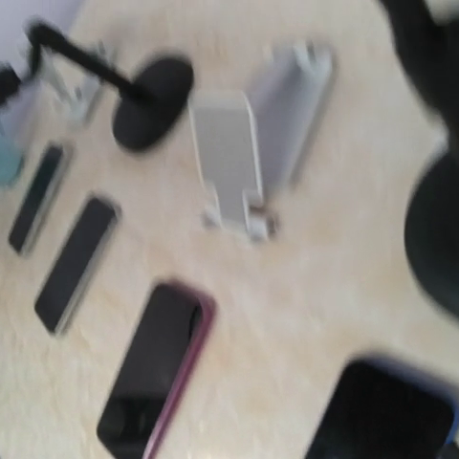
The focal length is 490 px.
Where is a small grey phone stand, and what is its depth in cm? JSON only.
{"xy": [252, 133], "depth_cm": 30.6}
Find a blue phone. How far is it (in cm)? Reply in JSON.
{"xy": [388, 411], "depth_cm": 23.9}
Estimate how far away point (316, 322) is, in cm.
29.5
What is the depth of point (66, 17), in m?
0.829
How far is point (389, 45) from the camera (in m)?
0.318
